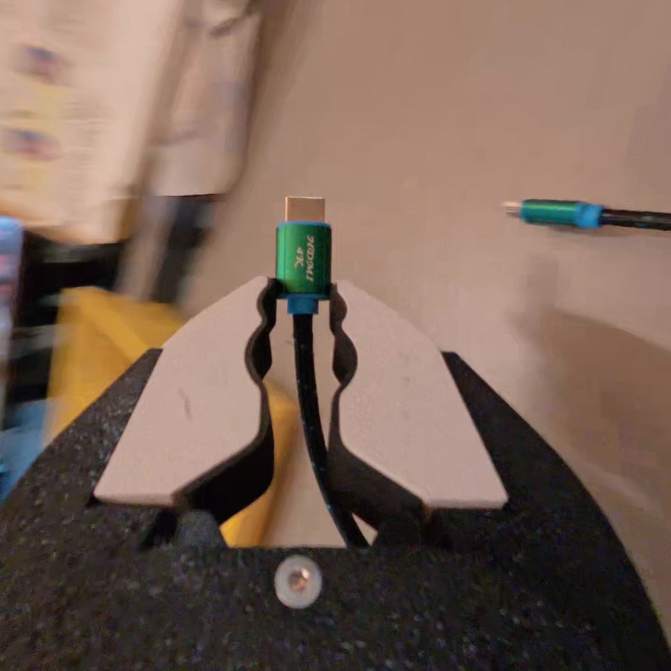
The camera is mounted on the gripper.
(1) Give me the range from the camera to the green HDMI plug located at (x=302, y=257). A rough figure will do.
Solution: 132mm
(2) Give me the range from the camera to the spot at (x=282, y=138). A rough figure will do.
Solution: 344mm
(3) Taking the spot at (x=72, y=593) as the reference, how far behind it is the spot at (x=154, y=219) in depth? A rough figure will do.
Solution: 459mm
